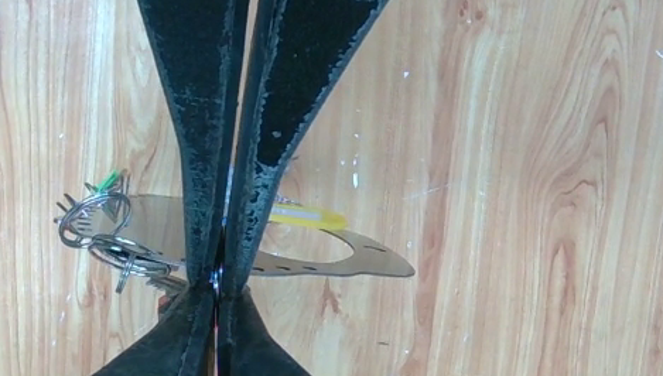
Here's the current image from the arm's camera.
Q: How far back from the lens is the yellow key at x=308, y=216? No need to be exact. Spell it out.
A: thirty-seven centimetres
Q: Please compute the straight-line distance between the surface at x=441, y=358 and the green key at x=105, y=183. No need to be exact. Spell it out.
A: twenty-four centimetres
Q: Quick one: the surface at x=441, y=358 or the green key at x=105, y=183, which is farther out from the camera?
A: the surface at x=441, y=358
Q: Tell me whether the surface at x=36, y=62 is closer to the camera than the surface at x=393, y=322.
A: yes
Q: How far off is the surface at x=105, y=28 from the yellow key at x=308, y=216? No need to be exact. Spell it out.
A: sixteen centimetres
